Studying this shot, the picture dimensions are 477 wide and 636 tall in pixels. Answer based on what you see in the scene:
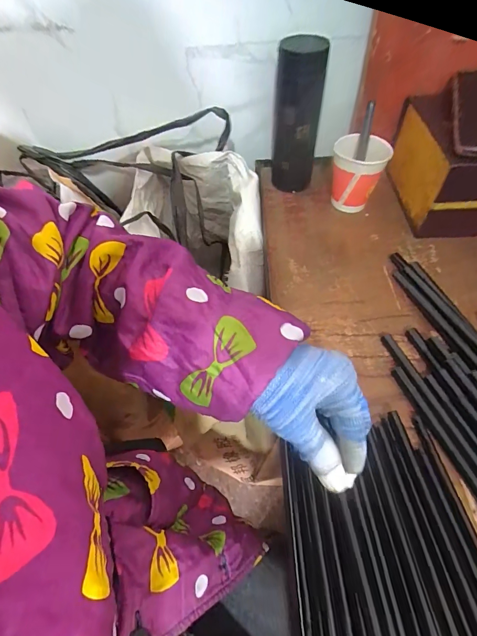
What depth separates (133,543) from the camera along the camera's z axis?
30.2 centimetres

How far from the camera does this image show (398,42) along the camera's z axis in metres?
0.434

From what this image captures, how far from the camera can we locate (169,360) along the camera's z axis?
24.1 centimetres

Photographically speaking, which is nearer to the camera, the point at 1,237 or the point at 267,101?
the point at 1,237

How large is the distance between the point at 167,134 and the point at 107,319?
1.167 ft

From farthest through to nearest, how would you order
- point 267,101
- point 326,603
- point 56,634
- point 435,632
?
point 267,101
point 326,603
point 435,632
point 56,634

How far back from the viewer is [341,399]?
0.697 feet

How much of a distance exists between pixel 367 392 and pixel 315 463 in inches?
5.87

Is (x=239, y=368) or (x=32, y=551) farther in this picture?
(x=239, y=368)

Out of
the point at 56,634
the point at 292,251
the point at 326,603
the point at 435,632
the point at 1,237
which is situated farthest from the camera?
the point at 292,251

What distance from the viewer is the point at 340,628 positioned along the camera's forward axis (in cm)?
27.9

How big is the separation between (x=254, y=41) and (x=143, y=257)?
1.383 ft

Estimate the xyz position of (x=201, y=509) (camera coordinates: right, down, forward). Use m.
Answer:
(-0.045, 0.228, 0.399)

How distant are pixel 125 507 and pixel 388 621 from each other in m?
0.246

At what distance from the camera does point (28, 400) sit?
179 mm

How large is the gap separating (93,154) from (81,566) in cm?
54.0

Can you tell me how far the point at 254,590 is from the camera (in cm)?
35.8

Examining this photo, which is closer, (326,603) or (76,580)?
(76,580)

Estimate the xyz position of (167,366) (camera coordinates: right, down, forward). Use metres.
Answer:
(-0.051, 0.035, 0.243)

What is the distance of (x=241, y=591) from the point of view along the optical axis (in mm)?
356

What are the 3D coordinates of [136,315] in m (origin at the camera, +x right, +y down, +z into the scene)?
(-0.075, -0.002, 0.248)

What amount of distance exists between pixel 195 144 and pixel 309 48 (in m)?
0.229

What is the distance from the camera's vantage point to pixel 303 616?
29.5cm
